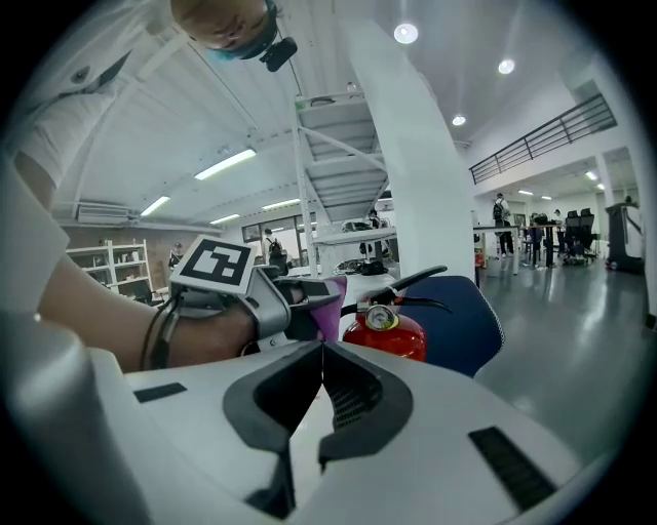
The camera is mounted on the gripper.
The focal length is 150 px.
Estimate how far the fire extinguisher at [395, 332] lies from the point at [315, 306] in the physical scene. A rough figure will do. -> 4 inches
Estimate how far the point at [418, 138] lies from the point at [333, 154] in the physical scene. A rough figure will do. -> 41 inches
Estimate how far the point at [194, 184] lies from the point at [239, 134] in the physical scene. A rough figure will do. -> 71 inches
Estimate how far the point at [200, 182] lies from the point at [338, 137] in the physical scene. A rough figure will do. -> 131 inches
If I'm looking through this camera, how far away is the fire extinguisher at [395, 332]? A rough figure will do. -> 7 inches
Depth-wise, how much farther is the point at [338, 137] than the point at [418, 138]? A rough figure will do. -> 23 inches
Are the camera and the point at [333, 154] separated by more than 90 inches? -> nope
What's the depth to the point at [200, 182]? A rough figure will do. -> 103 inches
